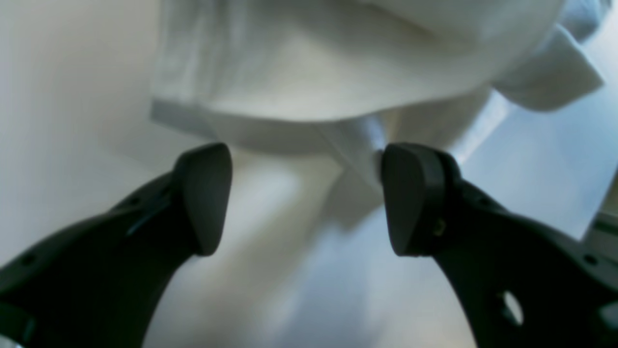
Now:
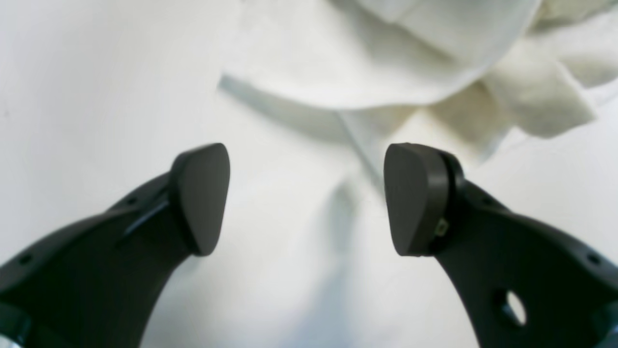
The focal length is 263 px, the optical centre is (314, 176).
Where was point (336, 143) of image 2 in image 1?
[277, 164]
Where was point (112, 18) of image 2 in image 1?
out of view
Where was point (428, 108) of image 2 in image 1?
[377, 114]
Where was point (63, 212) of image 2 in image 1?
out of view
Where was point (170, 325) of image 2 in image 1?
out of view
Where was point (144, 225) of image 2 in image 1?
on the gripper
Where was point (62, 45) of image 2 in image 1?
out of view
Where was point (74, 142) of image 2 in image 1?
out of view
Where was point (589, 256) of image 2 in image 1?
on the gripper
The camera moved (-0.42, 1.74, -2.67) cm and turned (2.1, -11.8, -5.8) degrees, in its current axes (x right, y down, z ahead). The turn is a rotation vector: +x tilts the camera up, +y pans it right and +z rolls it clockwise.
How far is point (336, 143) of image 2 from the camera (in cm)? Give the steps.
Same point in image 1: (277, 164)
Lens distortion: small
With the camera's turn undone = (277, 164) rotated by (-2.1, 11.8, 5.8) degrees = (332, 173)
Shift in y = 173 - 143 = 30 px
Pixels from centre = 173 - 176 = -3 px
Depth = (focal length · move down - pixels from centre · move ahead) / shift = (263 · 1.74 - (-3) · (-2.67)) / 30 = (457.62 - 8.01) / 30 = 449.61 / 30 = 15.0 cm
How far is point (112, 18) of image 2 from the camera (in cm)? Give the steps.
Same point in image 1: out of view, so can't triangulate
Depth ≈ 13.5 cm
